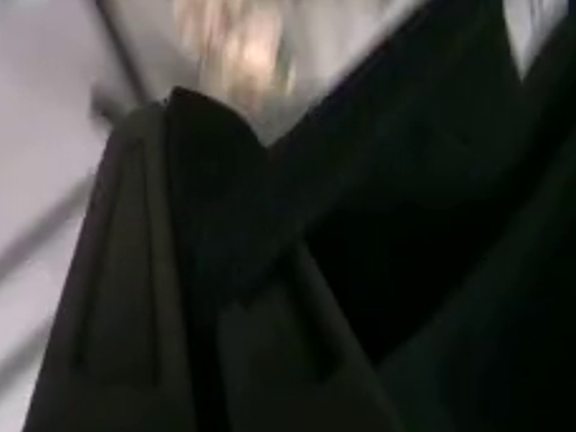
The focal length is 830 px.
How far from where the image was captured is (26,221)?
4.096 ft

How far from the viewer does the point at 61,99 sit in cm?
136.6

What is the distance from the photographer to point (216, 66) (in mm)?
809

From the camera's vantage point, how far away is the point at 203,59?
0.808m

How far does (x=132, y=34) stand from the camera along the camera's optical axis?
97.5 centimetres

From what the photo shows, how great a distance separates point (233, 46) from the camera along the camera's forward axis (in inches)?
31.22

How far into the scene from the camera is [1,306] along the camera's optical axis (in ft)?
3.868

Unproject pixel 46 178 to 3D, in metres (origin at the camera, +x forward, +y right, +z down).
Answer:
(1.287, -0.386, -0.059)

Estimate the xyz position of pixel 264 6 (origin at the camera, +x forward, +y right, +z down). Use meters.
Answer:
(0.775, -0.023, -0.197)

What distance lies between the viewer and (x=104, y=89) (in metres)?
1.364

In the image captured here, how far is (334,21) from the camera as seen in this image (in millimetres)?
837

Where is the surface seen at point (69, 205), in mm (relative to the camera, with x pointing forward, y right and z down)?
(1251, -338, -14)
